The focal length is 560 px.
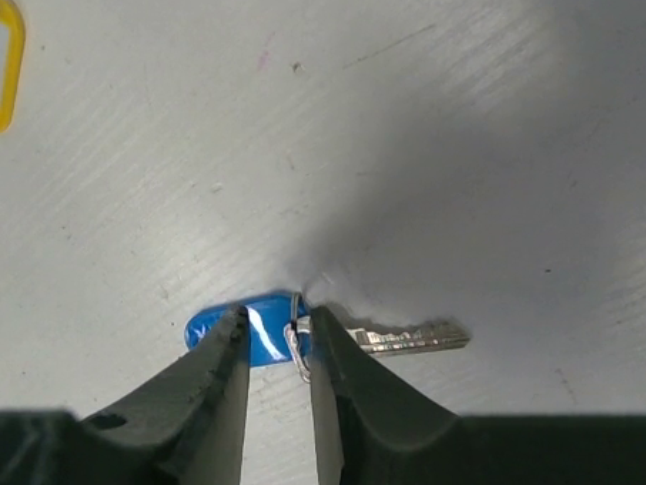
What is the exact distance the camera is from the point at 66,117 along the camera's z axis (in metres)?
0.178

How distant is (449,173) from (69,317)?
0.155 m

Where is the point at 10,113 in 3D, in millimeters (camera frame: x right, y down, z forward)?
(-108, -45, 185)

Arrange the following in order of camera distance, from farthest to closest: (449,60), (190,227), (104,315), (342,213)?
(104,315) → (190,227) → (342,213) → (449,60)

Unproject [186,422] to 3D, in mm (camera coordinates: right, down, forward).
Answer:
(-18, 23, 70)

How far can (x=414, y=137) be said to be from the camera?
0.456 feet

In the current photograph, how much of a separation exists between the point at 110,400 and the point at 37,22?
0.464 feet

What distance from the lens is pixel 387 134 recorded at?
141 mm

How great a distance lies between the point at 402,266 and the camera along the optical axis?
15.1 cm

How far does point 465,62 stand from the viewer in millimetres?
129

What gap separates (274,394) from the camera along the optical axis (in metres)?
0.183

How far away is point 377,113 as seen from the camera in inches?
5.52

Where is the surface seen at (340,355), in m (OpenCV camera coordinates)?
(0.003, 0.021, 0.104)

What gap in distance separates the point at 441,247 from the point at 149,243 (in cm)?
9.5

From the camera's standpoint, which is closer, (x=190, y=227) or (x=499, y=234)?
(x=499, y=234)

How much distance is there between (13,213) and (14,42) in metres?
0.064

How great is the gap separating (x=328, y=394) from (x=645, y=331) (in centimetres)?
8.5

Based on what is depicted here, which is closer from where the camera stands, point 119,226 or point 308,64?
point 308,64

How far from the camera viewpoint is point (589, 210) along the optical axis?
13.0cm

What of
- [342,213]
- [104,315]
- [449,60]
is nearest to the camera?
[449,60]

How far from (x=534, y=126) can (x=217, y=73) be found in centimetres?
8.3

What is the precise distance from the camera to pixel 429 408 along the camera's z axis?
82mm

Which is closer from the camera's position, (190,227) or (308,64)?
(308,64)
